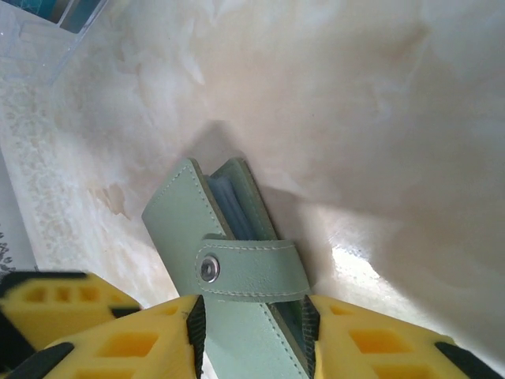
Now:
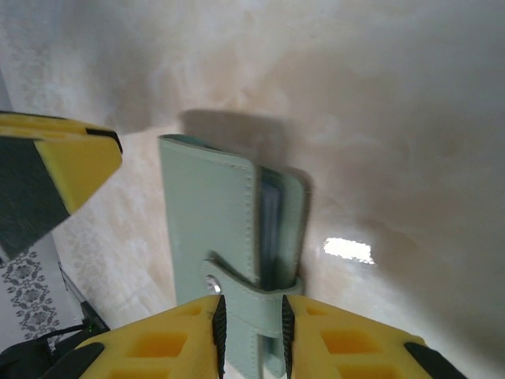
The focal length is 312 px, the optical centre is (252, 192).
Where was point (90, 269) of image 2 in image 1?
hidden
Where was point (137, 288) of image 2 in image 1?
hidden
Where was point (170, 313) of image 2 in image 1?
on the gripper
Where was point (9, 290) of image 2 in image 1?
out of view
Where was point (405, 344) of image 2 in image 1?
on the gripper
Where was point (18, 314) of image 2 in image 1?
out of view
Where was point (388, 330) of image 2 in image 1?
on the gripper
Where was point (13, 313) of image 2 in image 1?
out of view
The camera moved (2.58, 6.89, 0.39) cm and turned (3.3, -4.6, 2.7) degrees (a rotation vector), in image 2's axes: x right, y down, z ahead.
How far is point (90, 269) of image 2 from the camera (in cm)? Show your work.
Match in image 1: hidden, so can't triangulate
Depth by eye ≈ 45.2 cm
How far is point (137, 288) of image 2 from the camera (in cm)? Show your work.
Match in image 1: hidden, so can't triangulate
Depth by eye ≈ 29.6 cm
